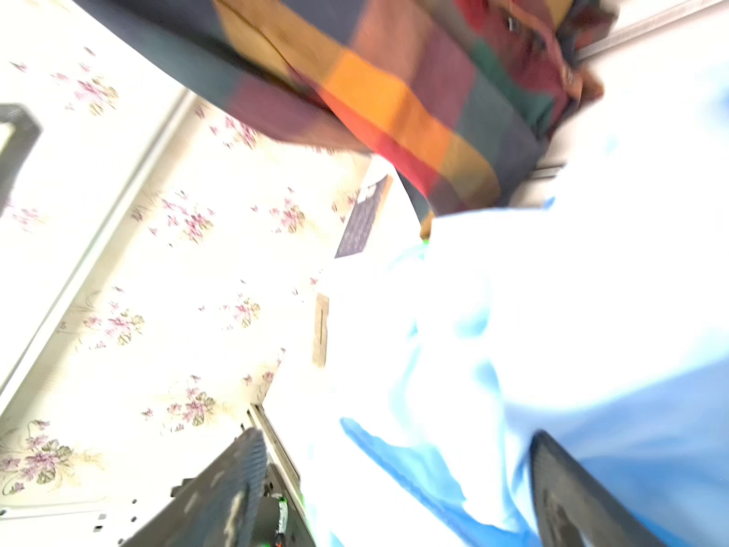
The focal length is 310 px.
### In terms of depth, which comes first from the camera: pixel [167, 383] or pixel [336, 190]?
pixel [167, 383]

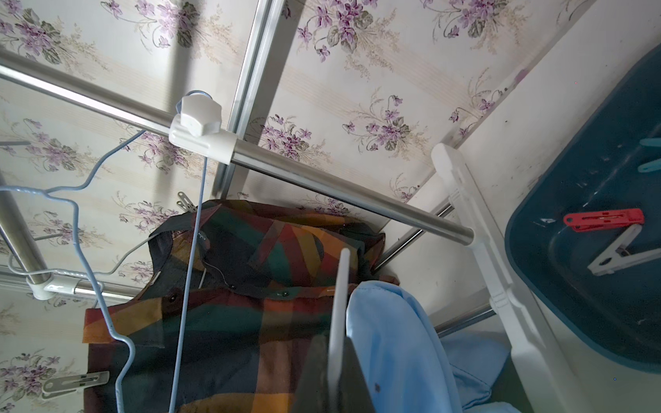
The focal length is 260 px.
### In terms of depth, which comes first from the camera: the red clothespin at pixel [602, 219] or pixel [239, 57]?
the red clothespin at pixel [602, 219]

